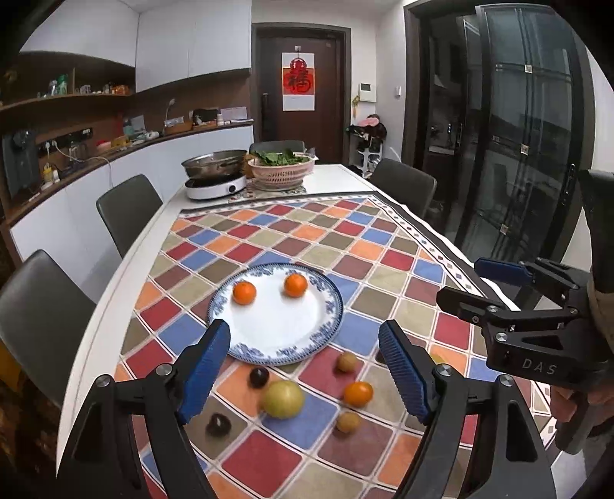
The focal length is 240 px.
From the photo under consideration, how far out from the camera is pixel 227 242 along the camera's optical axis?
558mm

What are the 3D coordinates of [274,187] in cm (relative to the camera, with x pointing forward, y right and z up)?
(84.6, -11.2, 27.3)

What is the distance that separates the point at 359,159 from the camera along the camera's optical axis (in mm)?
2172

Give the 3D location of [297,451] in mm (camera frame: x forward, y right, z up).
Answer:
(197, -7, -209)

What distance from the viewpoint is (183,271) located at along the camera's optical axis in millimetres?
463

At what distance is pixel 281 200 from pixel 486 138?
131.9cm

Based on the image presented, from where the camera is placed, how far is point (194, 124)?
1657 mm

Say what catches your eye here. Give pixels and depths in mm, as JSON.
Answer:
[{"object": "blue-rimmed white plate", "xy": [284, 338], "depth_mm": 328}, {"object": "yellow-green pear", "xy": [283, 399], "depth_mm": 219}, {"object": "steel pot", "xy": [215, 173], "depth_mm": 756}]

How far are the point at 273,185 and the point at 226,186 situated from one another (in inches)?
6.70

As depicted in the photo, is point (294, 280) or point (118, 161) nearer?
point (294, 280)

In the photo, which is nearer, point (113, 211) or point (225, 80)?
point (113, 211)

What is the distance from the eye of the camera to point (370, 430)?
21.4 centimetres

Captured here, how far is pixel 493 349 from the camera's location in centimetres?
7.9

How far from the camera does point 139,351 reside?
29.1 cm

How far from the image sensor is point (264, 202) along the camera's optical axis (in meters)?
0.77

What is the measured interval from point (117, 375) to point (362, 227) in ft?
2.07

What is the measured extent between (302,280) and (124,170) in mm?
1487

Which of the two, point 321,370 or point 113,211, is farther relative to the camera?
point 113,211
